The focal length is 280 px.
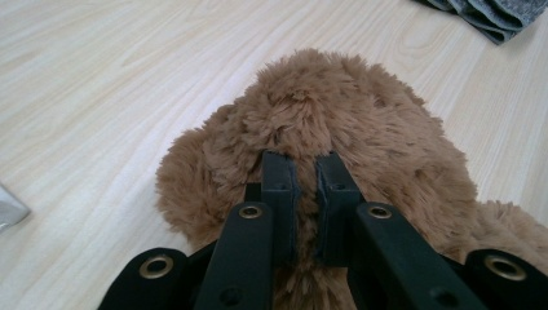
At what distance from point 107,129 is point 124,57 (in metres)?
0.069

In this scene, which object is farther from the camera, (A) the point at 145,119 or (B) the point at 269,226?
(A) the point at 145,119

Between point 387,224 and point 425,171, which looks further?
point 425,171

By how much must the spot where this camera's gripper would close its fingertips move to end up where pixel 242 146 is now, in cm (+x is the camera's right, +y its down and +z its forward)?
(-2.3, -1.1, 0.5)

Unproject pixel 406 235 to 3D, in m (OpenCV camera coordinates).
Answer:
(0.030, 0.018, 0.062)

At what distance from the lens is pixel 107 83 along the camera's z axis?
0.219 m

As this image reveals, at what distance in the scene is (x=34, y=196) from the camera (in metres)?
0.178

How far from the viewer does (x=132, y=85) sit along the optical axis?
22.2cm

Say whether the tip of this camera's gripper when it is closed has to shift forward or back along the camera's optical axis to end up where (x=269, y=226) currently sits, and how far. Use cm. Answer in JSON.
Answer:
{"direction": "back", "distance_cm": 4.7}

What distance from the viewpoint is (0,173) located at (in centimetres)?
18.1

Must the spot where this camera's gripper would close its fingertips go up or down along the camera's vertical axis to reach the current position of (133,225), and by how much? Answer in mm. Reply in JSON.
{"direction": "down", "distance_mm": 38}

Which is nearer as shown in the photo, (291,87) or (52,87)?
(291,87)

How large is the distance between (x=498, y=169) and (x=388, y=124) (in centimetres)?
19.4

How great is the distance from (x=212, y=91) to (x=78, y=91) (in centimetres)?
10.1

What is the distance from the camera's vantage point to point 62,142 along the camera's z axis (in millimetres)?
195

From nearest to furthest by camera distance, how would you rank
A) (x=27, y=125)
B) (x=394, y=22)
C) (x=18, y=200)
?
(x=18, y=200), (x=27, y=125), (x=394, y=22)

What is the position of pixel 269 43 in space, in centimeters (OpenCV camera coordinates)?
(-0.4, -10.5, 26.2)

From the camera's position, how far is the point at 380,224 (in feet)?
0.218

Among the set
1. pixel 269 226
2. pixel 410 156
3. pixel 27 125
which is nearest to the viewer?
pixel 269 226

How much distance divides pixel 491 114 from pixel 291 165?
0.272m

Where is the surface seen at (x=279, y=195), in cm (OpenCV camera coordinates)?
(0.2, 1.2, 8.1)

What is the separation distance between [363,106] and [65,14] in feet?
0.886

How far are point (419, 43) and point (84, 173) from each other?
33.0 centimetres

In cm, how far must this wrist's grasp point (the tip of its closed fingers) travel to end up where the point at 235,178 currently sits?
2.6

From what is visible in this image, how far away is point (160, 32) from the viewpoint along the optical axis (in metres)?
0.248

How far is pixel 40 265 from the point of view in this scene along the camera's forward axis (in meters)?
0.163

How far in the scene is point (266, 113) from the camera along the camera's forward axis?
11.6cm
